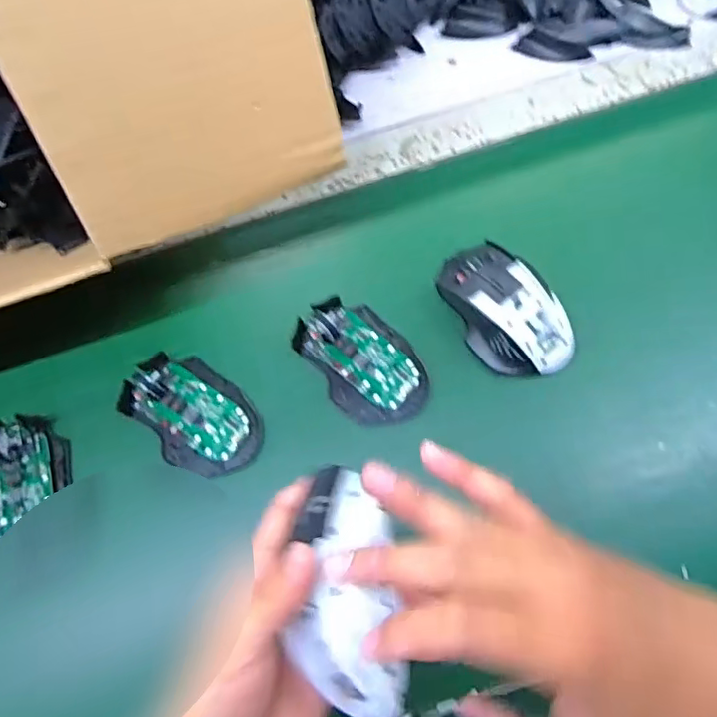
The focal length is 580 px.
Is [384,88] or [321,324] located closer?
[321,324]

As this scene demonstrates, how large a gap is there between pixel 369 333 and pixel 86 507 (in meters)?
0.260

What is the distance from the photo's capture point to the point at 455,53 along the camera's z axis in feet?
1.849

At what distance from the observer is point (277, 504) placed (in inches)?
12.62

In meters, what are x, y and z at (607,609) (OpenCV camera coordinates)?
(0.098, 0.099, 0.229)

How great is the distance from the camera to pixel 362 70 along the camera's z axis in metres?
0.552

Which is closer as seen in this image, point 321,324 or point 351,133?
point 321,324

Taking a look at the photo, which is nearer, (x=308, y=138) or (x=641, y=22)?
(x=308, y=138)

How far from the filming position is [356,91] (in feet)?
1.778

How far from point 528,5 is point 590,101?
0.107 meters

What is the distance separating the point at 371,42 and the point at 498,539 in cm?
49.1

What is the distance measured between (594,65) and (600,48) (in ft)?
0.071

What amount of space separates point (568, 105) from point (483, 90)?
0.078 metres

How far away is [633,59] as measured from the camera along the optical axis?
540mm

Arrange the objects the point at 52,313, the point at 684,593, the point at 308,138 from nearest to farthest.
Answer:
the point at 684,593 < the point at 308,138 < the point at 52,313

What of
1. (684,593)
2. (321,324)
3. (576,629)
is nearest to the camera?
(576,629)

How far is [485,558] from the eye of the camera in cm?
23.0

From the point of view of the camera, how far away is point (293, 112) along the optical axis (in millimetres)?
374

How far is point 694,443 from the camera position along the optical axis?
0.423 m

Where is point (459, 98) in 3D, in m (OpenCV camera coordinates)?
(0.095, -0.244, 0.544)

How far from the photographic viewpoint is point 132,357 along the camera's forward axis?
472 millimetres

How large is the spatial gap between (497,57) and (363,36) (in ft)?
0.427

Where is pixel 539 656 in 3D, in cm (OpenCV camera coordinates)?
(6.7, 11.0, 21.4)
